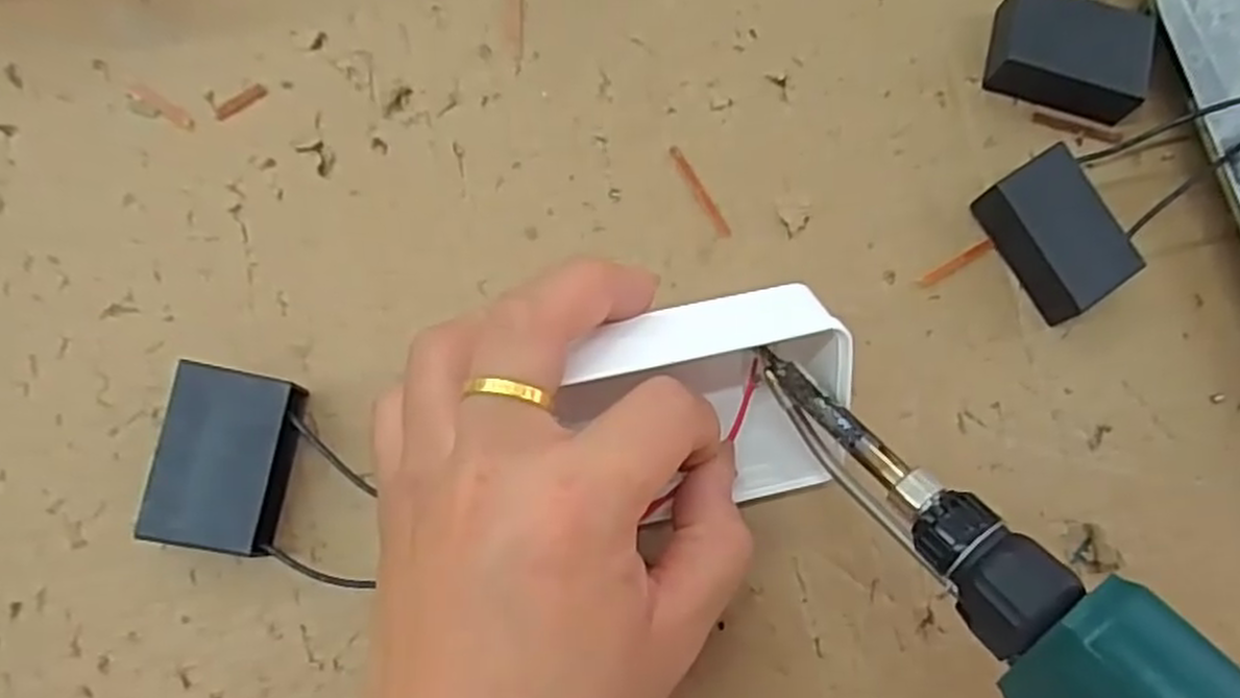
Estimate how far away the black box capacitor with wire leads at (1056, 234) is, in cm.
26.1
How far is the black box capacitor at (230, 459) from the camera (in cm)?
22.2
